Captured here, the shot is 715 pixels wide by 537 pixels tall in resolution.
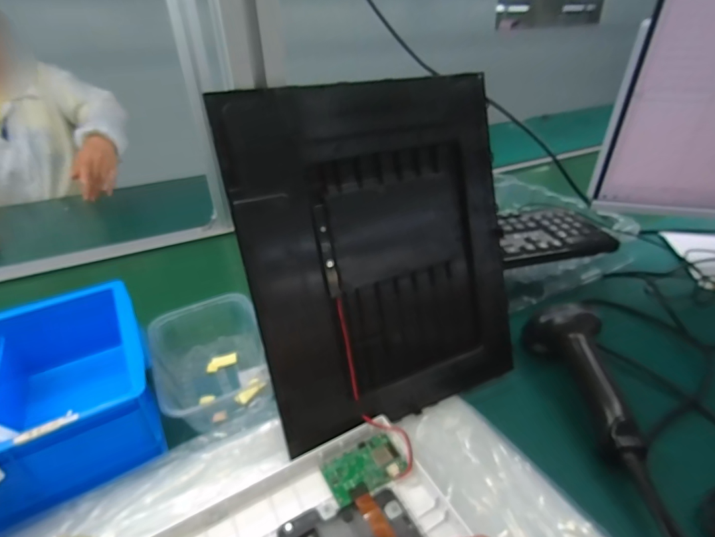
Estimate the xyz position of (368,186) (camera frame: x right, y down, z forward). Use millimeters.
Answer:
(9, -68, 330)

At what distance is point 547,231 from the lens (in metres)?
0.529

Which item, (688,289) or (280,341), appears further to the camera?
(688,289)

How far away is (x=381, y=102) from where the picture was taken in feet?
1.050

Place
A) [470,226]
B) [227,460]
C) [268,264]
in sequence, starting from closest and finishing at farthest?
[268,264], [227,460], [470,226]

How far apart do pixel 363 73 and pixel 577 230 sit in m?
0.420

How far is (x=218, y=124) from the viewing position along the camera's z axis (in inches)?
10.74

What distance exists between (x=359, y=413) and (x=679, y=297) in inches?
18.03

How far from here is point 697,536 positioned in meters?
0.286

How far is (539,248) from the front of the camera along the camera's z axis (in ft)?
1.638

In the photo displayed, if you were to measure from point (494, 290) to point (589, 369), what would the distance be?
0.372ft

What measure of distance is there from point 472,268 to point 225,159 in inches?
9.45

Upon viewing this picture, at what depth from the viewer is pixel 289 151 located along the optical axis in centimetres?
29.1

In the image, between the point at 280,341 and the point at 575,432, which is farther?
the point at 575,432

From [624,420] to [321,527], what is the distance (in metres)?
0.258

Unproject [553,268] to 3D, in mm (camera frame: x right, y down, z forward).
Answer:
(286, 0, 582)

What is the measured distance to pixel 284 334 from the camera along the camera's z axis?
12.14 inches

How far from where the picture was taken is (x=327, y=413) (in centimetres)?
33.4

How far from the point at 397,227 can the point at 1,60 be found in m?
1.153

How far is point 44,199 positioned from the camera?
1.015m

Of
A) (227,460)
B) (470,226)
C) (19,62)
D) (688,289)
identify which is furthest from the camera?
(19,62)

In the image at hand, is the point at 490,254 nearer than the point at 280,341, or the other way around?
the point at 280,341

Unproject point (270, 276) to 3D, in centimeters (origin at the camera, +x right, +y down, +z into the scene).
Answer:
(-6.5, 0.6, 30.0)
